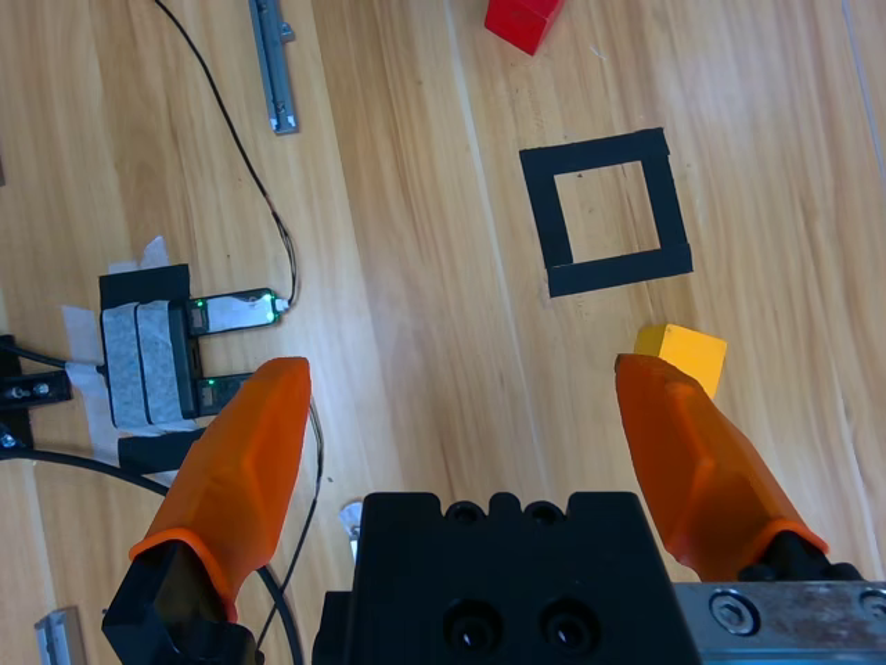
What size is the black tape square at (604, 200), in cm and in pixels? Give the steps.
Real span ≈ 10.1 cm
Endpoints: (593, 140), (620, 284)
Apparent span = sqrt((620 - 593)^2 + (284 - 140)^2) = 147 px
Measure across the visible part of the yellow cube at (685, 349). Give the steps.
Real span ≈ 5.0 cm
Endpoints: (647, 327), (720, 370)
Apparent span = sqrt((720 - 647)^2 + (370 - 327)^2) = 85 px
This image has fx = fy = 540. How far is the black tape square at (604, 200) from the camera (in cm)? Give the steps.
Distance from the camera = focal length * real span / apparent span = 540 * 10.1 / 147 = 37.1 cm
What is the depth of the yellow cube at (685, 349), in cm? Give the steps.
Distance from the camera = focal length * real span / apparent span = 540 * 5.0 / 85 = 31.8 cm
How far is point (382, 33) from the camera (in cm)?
36.2
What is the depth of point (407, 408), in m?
0.353
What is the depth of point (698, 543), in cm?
10.6
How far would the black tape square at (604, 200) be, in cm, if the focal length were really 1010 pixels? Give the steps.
Distance from the camera = focal length * real span / apparent span = 1010 * 10.1 / 147 = 69.4 cm
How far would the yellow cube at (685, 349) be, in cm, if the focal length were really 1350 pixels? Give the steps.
Distance from the camera = focal length * real span / apparent span = 1350 * 5.0 / 85 = 79.4 cm
